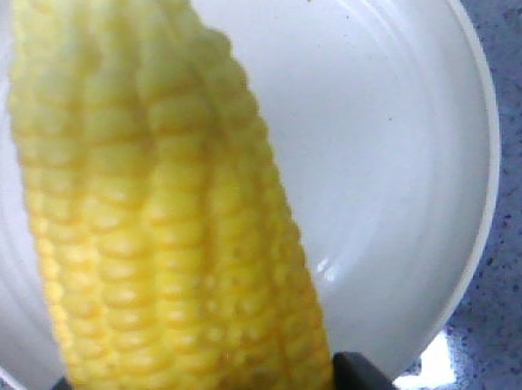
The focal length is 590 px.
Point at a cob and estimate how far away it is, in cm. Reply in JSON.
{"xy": [180, 297], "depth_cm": 8.7}
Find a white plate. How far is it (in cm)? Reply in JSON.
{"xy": [369, 76], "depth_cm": 20.6}
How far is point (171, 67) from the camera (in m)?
0.084
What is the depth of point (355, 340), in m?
0.201
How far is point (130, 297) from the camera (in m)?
0.087
